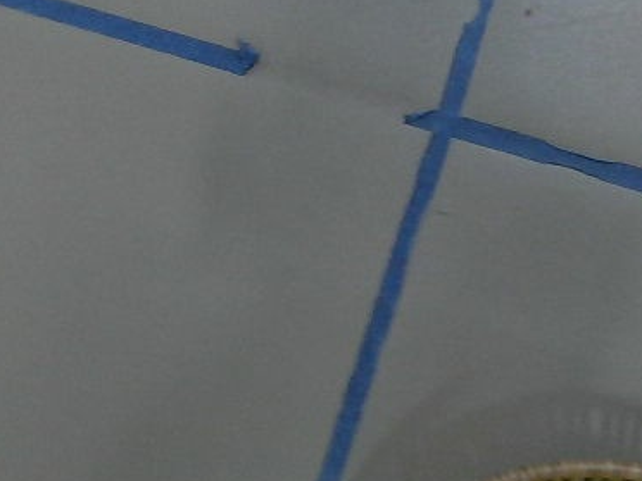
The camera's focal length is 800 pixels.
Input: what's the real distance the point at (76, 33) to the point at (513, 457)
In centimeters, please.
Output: That's roughly 26.5 cm.
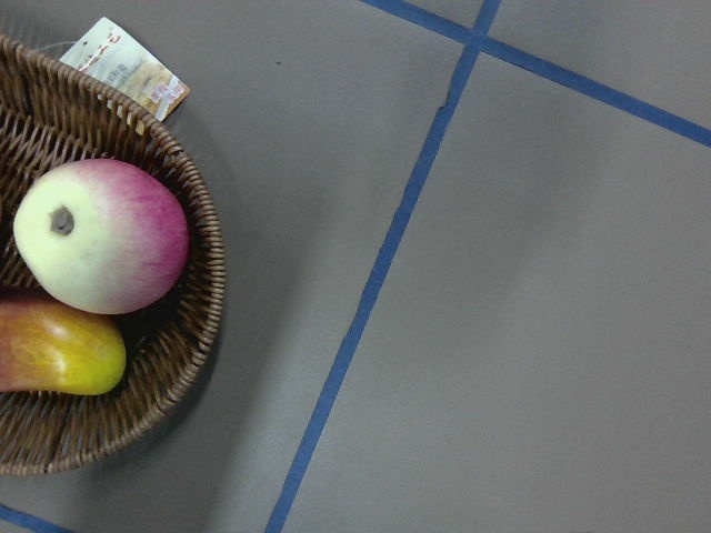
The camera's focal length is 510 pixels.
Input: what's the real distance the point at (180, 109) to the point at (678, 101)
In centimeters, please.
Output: That's roughly 31.2 cm.
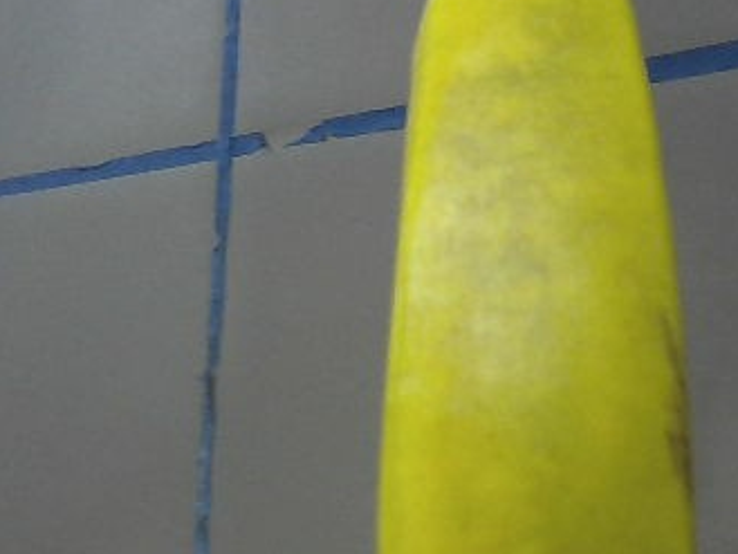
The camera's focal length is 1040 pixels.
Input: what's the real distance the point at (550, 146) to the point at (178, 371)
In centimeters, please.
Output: That's roughly 38.6 cm.
